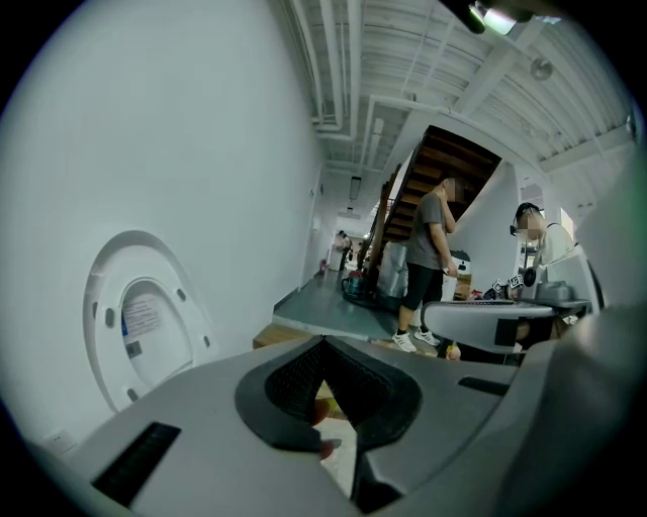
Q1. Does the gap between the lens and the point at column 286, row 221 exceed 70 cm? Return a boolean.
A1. True

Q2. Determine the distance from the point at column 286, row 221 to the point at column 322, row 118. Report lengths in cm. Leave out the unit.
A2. 134.3

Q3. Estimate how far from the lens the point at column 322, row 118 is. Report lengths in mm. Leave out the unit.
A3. 1418

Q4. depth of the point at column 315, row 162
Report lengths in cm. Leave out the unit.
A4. 198.0

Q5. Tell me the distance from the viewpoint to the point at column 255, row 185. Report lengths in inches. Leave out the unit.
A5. 33.6

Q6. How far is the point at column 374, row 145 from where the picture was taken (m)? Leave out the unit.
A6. 1.810

